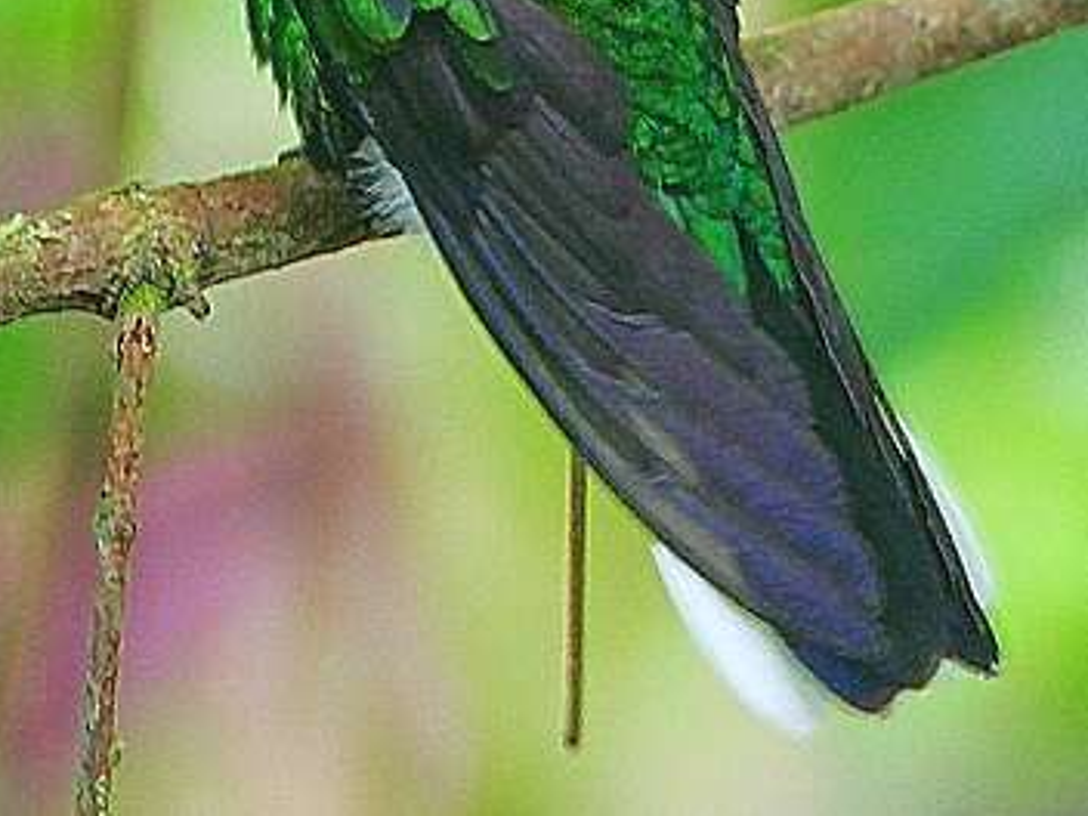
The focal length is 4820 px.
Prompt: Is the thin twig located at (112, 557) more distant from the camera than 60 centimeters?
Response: No

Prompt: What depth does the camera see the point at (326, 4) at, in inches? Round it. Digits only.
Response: 17

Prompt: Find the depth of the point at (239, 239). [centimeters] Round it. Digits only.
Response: 41

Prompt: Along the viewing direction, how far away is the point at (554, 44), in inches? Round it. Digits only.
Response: 17

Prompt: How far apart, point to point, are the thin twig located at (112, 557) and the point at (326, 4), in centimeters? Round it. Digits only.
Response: 9

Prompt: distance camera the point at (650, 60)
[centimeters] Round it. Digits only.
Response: 44

